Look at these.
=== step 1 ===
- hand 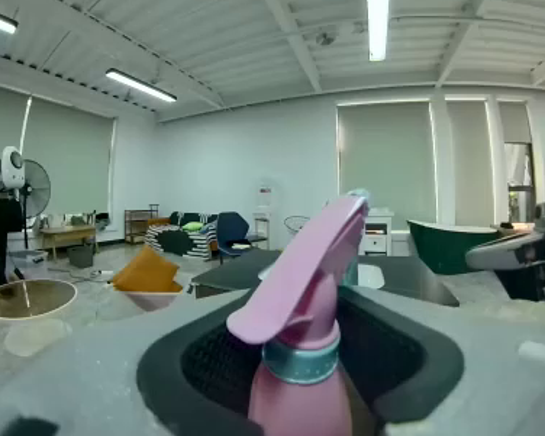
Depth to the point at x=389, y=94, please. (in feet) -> Looks like 9.6 ft.
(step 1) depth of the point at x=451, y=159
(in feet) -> 8.7 ft or so.
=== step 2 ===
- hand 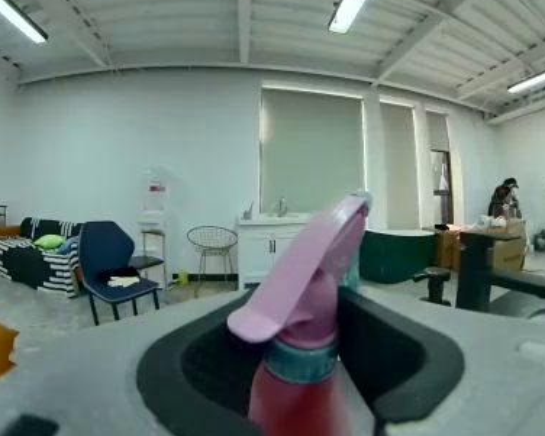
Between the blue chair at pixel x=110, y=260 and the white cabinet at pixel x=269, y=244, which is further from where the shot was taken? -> The white cabinet is farther.
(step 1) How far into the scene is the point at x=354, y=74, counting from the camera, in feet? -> I'd estimate 9.3 ft.
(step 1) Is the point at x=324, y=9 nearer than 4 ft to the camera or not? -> No.
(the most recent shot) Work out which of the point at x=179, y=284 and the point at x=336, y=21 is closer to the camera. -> Should be the point at x=336, y=21.
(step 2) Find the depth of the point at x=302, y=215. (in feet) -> Roughly 9.1 ft.
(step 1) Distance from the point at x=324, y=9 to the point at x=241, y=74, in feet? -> Roughly 5.9 ft in a straight line.
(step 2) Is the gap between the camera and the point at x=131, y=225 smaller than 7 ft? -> No.
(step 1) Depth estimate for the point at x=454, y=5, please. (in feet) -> 3.6 ft, roughly.
